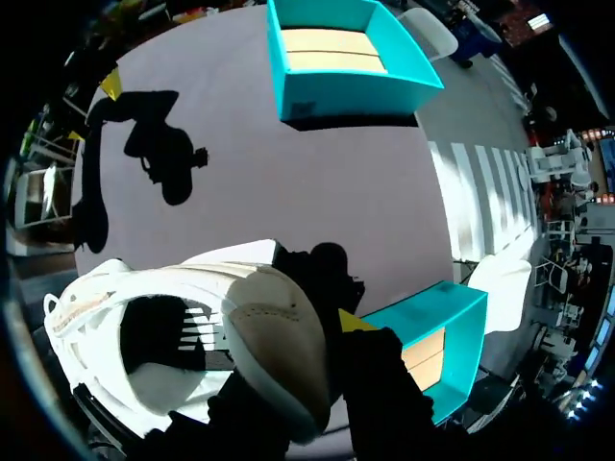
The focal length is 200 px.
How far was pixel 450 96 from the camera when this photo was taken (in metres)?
1.387

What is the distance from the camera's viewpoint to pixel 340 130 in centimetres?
36.1

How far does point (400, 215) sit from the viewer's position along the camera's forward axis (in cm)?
38.8

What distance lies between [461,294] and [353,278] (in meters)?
0.227

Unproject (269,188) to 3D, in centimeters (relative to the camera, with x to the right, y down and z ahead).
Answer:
(-8.9, -8.2, 33.6)

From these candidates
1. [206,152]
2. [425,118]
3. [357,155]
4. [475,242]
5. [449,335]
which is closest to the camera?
[206,152]

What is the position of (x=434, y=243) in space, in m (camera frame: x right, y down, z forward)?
(0.259, 0.016, 0.409)

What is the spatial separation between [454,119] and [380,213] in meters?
1.873

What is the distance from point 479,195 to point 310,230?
6.294 ft

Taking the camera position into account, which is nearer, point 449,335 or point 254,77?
point 254,77

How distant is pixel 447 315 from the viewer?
0.272m

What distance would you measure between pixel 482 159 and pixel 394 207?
6.600 feet

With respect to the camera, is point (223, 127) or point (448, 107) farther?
point (448, 107)

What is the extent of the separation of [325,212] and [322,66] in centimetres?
35.1

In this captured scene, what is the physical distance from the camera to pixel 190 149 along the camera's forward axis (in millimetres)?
302

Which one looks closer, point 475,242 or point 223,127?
point 223,127

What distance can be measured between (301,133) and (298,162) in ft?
0.205

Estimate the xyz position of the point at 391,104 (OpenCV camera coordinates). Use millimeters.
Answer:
(142, -267, 328)

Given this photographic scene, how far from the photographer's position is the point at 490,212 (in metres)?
1.509

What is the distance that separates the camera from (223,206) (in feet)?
1.048

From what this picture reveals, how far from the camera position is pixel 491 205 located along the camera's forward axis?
1.514m

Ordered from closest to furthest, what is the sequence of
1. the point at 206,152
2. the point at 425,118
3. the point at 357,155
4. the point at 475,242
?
the point at 206,152 < the point at 357,155 < the point at 425,118 < the point at 475,242

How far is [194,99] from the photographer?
0.295 metres
